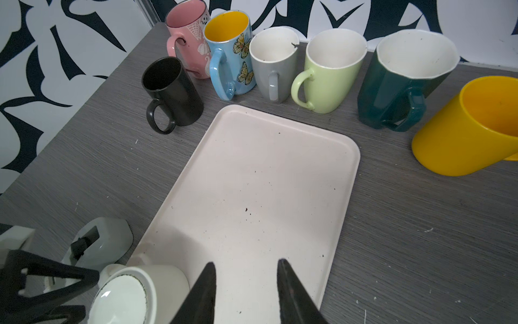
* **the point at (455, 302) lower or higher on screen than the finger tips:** lower
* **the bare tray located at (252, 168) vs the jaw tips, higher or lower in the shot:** higher
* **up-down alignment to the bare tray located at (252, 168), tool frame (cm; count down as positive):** 6.2
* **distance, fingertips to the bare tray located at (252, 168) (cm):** 23.0
